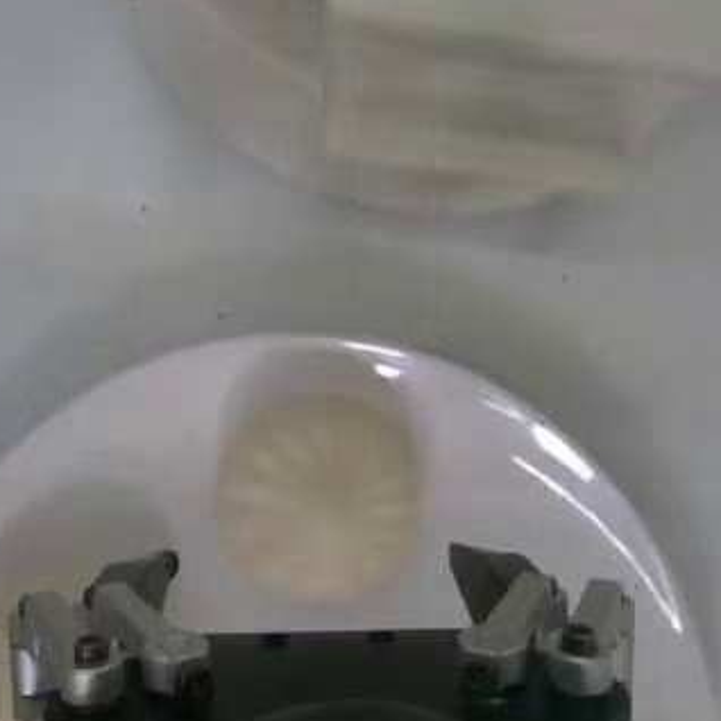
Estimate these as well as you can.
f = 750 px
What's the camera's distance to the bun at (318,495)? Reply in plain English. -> The z-distance from the camera to the bun at (318,495) is 30.4 centimeters.
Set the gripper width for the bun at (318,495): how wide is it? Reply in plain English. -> The bun at (318,495) measures 8.1 centimeters across.
